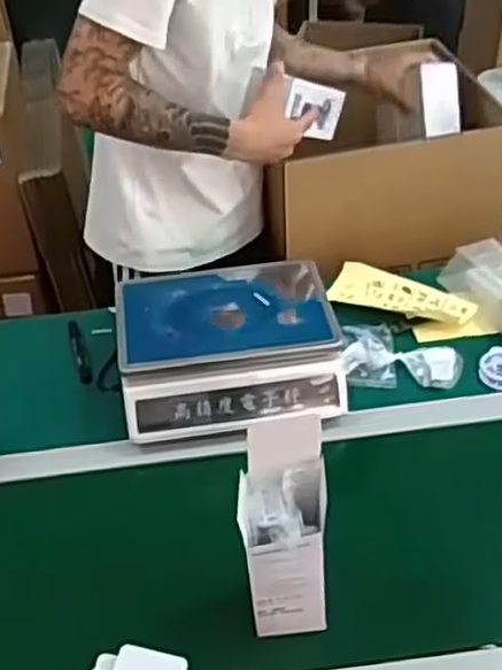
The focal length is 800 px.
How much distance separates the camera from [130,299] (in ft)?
3.52

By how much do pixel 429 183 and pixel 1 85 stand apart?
2.939 ft

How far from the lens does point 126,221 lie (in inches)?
48.53

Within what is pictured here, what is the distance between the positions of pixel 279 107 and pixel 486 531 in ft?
2.23

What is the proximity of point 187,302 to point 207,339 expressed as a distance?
0.252 feet

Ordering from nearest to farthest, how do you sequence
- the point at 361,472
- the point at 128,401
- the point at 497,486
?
the point at 128,401
the point at 497,486
the point at 361,472

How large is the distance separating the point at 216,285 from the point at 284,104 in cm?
25.8

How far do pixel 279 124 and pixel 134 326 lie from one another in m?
0.34

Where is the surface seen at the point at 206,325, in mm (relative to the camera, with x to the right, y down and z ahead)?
(-59, -11, 1032)

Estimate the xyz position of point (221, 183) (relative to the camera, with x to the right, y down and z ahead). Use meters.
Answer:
(-0.048, -0.235, 1.262)

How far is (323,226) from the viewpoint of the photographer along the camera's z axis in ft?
4.46

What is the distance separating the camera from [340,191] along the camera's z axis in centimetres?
133.9

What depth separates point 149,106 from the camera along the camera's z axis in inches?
40.99

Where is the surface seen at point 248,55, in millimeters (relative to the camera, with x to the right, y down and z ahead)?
(-5, -403, 1190)

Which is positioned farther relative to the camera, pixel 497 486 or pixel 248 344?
pixel 497 486

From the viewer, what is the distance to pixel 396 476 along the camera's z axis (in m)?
1.27

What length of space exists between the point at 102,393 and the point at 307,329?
299mm

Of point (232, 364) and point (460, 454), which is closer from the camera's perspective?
point (232, 364)

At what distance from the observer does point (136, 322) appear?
103.4 centimetres

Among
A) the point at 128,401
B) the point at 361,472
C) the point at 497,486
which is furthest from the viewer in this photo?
the point at 361,472

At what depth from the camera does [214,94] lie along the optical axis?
1.15 metres

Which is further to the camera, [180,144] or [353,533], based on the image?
[353,533]

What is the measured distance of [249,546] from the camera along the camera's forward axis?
2.384ft
